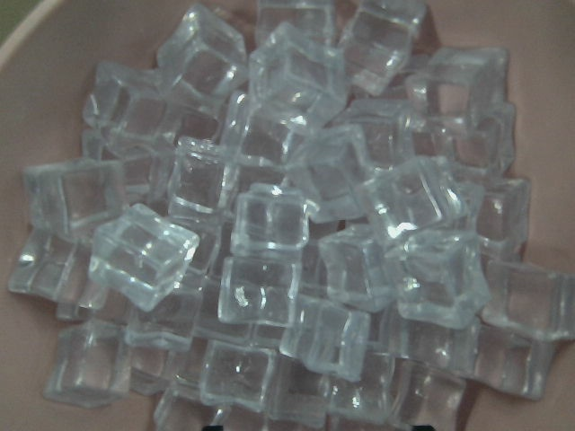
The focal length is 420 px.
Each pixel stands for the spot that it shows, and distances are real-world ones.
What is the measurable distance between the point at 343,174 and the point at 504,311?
2.94 inches

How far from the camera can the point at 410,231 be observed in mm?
128

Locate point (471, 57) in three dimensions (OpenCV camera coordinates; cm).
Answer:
(5.7, -5.0, 12.9)

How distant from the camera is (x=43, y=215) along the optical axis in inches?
5.11

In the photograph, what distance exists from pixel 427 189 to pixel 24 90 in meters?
0.118

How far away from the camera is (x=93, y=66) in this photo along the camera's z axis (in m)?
0.127

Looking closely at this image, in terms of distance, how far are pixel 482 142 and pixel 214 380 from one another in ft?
0.403

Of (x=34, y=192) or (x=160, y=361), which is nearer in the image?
(x=34, y=192)

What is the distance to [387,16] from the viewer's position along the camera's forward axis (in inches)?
5.07

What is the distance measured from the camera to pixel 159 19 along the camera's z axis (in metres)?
0.127

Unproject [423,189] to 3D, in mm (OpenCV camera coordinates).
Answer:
(40, -9, 125)

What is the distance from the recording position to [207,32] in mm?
129

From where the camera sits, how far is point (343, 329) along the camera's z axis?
0.140 metres

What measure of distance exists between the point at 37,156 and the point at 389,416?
14.8 cm

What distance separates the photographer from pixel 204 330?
146 millimetres

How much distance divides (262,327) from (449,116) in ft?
0.308

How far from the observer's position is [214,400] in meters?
0.149

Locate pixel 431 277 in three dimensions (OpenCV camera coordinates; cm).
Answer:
(4.4, 1.8, 12.8)

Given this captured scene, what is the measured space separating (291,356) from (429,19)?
11.9cm
